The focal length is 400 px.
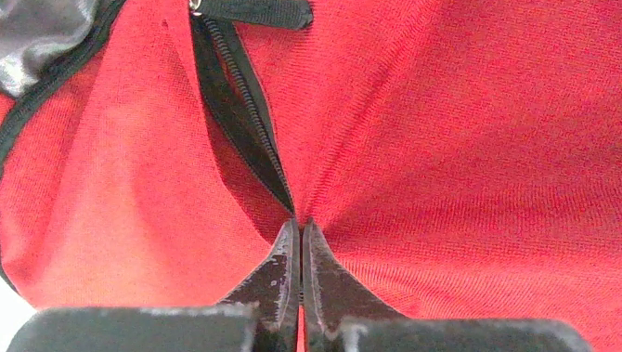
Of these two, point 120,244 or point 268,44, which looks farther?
point 120,244

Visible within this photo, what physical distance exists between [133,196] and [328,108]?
132mm

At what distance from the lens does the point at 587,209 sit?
0.171 m

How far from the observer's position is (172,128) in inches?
8.50

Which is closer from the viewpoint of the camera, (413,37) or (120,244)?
(413,37)

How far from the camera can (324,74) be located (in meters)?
0.173

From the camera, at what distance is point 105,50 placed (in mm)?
224

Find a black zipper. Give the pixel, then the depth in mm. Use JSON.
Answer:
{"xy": [239, 120], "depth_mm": 192}

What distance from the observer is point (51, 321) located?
3.2 centimetres

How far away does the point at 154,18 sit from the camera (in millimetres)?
208

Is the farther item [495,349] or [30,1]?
[30,1]

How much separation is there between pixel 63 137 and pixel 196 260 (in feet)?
0.351

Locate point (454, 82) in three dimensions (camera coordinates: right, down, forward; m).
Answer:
(0.062, -0.040, 0.173)

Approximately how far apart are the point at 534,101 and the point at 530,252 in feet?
0.213

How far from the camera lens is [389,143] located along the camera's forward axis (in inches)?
6.91

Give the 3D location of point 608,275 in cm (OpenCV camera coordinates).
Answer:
(13.0, 4.3, 17.3)

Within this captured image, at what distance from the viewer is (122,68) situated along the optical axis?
220 mm

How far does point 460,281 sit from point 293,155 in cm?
9.4
